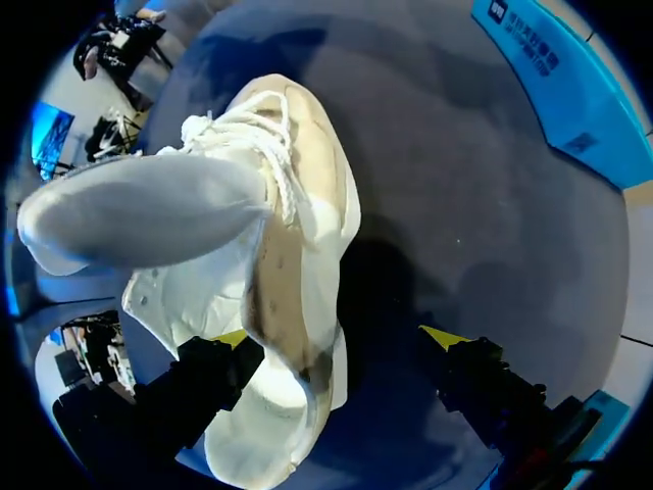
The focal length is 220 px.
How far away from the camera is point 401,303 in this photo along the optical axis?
0.161 m

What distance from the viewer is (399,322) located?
0.525 feet

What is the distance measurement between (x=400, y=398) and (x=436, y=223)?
0.158 m

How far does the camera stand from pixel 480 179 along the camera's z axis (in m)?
0.155

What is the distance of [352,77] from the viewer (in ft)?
0.569

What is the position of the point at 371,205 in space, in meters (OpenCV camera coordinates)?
(0.025, -0.036, 0.166)

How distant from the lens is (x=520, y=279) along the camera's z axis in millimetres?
146

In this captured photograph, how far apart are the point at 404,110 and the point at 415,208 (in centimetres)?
9.9

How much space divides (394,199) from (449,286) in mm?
83

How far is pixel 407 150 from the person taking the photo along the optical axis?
0.539 feet

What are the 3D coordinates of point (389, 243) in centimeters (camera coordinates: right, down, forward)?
(3.8, -0.6, 16.4)

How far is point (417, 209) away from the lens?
16.2cm

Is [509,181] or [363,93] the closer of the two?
[509,181]

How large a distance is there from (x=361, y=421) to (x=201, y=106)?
1.383 feet

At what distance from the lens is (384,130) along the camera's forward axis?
16.7 centimetres

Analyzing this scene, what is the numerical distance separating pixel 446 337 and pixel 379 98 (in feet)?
0.681

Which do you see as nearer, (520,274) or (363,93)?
(520,274)

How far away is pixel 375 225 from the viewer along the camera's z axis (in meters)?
0.166

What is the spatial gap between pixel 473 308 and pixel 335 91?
0.244 m

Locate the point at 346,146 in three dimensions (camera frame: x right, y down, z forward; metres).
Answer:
(0.005, -0.091, 0.171)
